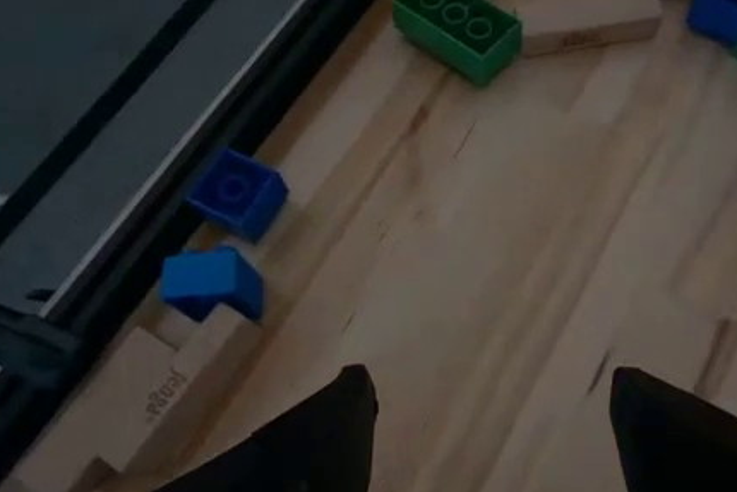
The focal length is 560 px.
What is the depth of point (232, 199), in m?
0.252
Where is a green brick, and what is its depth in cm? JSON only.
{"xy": [449, 21], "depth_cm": 28.1}
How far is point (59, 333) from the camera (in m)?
0.229
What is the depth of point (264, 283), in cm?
26.1
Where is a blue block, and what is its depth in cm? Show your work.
Position in the image: (239, 192)
Edge pixels: (205, 175), (276, 214)
Size in the image = √((276 − 205)² + (214 − 175)²) = 81 px
Physical size ≈ 3.6 cm
Depth = focal length × physical size / size in the image = 560 × 3.6 / 81 = 24.9 cm
